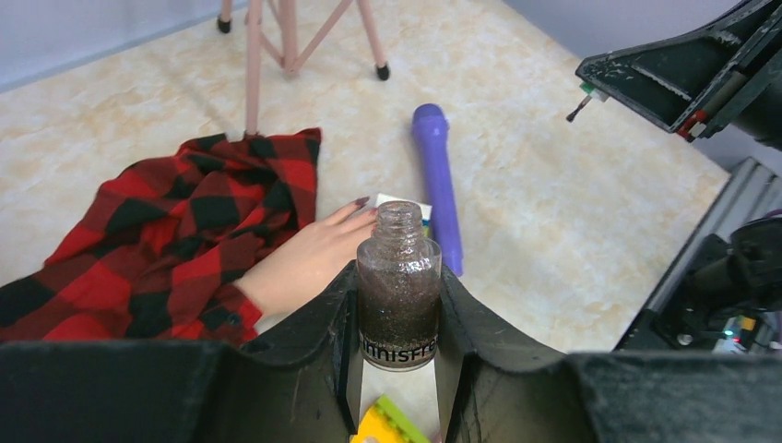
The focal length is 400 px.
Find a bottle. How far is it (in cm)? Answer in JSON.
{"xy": [400, 257], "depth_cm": 10.4}
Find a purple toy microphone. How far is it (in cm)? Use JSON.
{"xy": [430, 124], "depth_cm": 50.8}
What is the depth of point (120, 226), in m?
0.35
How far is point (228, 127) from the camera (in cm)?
50.4
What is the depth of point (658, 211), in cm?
56.7
